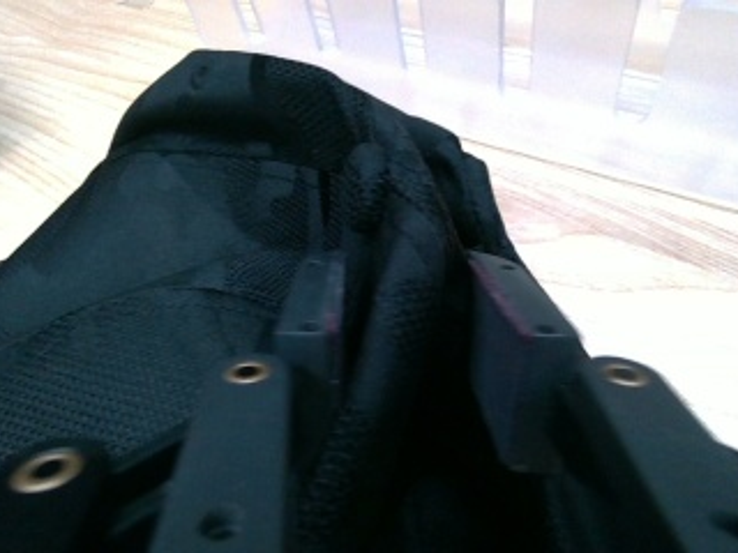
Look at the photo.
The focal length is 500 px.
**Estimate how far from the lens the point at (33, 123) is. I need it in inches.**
About 10.1 inches

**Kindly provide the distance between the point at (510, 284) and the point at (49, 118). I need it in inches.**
About 10.5 inches

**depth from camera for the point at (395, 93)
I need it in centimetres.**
About 21.5 centimetres

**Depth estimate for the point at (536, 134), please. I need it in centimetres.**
About 19.5 centimetres

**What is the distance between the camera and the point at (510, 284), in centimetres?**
About 9.1 centimetres

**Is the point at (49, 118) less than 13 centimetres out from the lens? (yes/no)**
No

